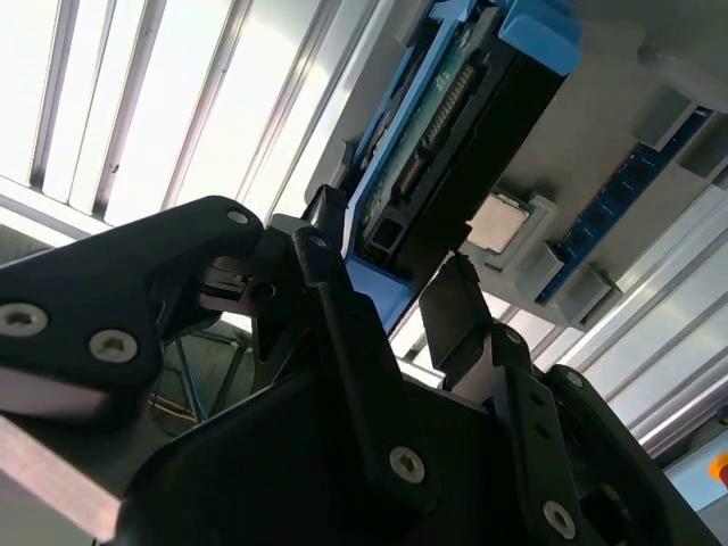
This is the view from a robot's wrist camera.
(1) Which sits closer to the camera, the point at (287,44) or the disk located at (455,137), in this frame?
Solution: The disk located at (455,137) is the nearer one.
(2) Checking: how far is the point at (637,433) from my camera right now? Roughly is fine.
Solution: Approximately 0.38 m.
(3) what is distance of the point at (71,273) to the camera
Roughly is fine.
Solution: Roughly 0.07 m from the viewpoint.
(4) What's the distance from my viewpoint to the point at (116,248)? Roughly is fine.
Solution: Estimated at 0.08 m.
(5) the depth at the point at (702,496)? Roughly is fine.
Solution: It's roughly 0.36 m from the lens.
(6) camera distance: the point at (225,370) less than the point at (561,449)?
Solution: No
